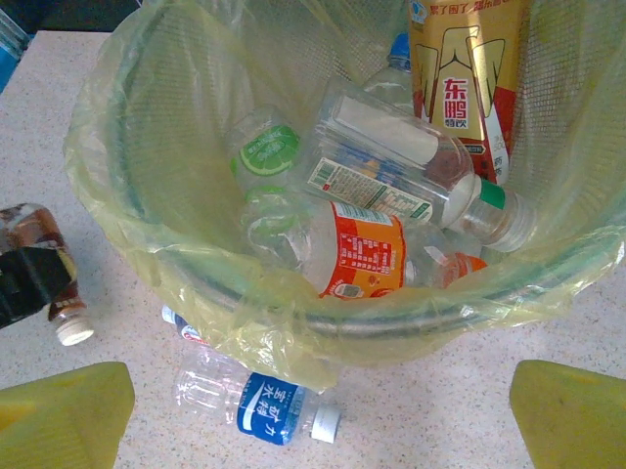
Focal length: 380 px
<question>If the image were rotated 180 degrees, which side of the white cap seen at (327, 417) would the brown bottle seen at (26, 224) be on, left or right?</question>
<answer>right</answer>
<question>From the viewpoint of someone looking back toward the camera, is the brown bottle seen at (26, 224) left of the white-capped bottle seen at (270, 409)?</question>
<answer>no</answer>
